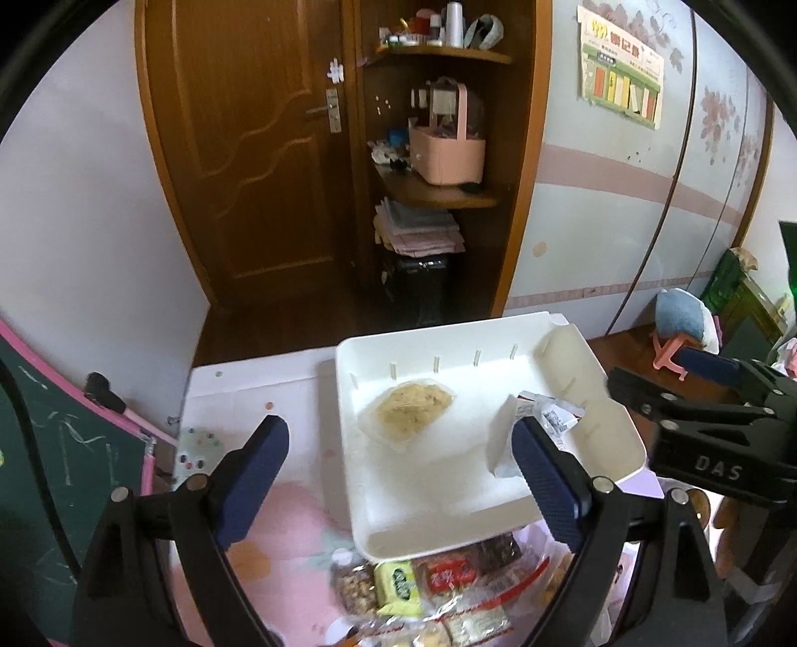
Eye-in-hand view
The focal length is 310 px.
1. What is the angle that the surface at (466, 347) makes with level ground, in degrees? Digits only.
86
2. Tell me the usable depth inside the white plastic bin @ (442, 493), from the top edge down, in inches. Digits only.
3
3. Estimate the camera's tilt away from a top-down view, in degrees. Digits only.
44
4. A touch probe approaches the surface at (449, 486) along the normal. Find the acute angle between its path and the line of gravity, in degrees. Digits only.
9
